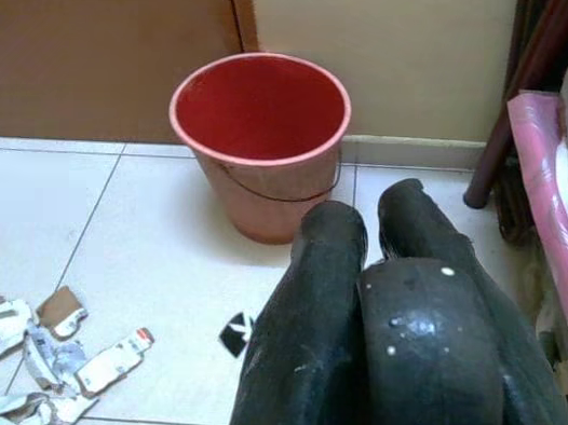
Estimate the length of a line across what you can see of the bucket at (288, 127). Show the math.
Physical span ≈ 26.6 cm
Edges: (207, 178), (345, 93)
Span in pixels = √((345 − 207)² + (178 − 93)²) = 162 px
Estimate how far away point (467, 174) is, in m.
0.99
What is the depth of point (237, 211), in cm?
80.2
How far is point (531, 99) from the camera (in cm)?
64.6
